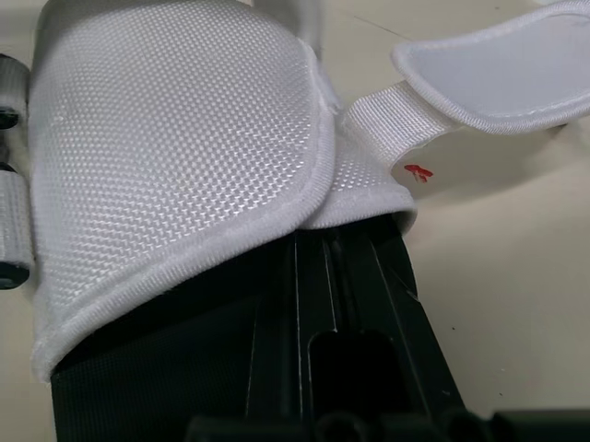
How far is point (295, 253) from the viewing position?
0.071m

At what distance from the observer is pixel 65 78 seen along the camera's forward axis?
0.089m

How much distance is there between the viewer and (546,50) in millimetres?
105

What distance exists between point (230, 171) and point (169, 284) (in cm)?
2.5

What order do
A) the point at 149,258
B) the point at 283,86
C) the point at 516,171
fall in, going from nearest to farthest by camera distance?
the point at 149,258, the point at 283,86, the point at 516,171

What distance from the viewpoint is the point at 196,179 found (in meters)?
0.072

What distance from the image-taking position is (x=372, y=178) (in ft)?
0.275

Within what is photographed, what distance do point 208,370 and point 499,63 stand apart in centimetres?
11.3

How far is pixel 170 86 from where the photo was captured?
8.4cm

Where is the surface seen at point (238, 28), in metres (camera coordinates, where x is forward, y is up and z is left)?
(0.095, 0.051, 0.015)

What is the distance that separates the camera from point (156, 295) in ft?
0.217

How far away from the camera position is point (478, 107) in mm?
96

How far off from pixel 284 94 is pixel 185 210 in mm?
39

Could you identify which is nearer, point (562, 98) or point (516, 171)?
point (562, 98)

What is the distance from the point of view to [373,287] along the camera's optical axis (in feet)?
0.206

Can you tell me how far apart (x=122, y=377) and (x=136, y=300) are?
19mm

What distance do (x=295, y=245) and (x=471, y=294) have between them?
0.220 feet

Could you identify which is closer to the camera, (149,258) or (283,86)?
(149,258)

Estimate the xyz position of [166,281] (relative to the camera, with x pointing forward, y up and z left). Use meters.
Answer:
(0.064, -0.011, 0.023)

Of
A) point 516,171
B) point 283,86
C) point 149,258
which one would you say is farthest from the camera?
point 516,171

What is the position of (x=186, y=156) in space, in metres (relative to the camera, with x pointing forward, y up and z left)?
(0.075, 0.014, 0.022)

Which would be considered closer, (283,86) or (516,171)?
(283,86)
